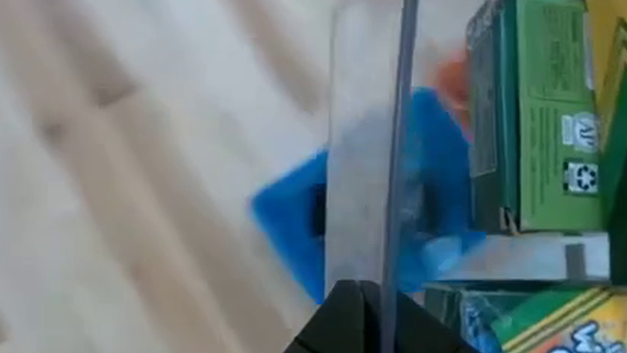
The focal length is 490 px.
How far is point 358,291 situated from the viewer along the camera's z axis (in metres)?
0.096

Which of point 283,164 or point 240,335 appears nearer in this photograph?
point 240,335

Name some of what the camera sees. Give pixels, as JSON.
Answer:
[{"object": "clear plastic container", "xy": [396, 168]}]

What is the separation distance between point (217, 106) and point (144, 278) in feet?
0.473

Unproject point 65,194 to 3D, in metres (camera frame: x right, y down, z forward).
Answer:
(-0.186, 0.014, 0.368)

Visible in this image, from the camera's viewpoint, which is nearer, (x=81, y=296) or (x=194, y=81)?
(x=81, y=296)

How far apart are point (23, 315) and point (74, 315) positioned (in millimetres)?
35

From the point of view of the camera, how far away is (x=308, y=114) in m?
0.405

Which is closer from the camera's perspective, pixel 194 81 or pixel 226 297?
pixel 226 297

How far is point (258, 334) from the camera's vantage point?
362 millimetres

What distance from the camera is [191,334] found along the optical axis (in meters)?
0.357

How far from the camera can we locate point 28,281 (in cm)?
35.1

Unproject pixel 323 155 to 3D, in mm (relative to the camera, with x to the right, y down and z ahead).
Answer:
(7, -14, 342)

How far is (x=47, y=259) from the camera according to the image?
1.169 ft

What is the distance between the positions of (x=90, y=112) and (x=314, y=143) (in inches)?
6.90

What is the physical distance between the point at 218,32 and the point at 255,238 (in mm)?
171

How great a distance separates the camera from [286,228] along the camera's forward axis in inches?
14.66

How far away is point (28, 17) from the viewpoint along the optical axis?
0.395 metres
